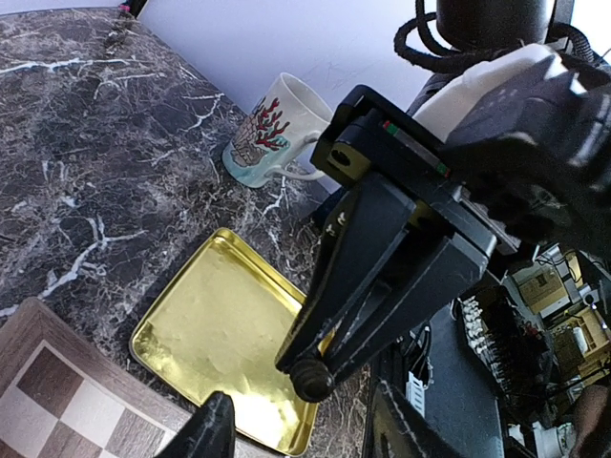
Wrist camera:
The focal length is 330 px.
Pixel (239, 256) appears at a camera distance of 13.6 inches.
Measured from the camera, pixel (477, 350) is 25.2 inches away.
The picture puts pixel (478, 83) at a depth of 2.8 inches.
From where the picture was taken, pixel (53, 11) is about 13.1 inches away.
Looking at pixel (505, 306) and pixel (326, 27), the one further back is pixel (505, 306).
